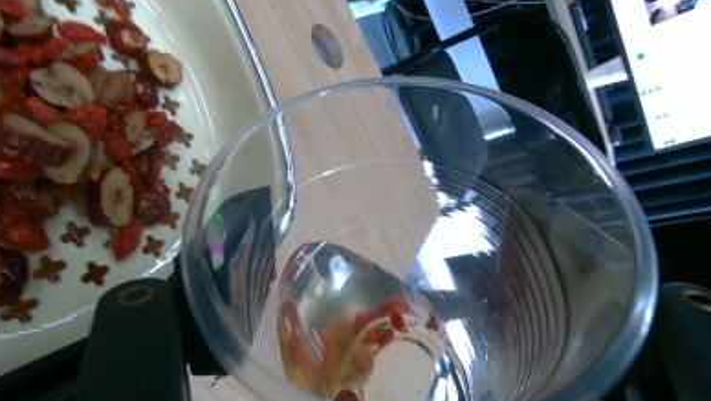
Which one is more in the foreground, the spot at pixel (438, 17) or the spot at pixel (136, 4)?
spot at pixel (136, 4)
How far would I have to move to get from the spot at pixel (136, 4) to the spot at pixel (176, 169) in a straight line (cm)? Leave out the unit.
6.0
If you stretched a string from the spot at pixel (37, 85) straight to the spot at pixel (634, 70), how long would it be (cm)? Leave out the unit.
201.6
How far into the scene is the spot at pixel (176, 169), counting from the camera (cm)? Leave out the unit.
13.9
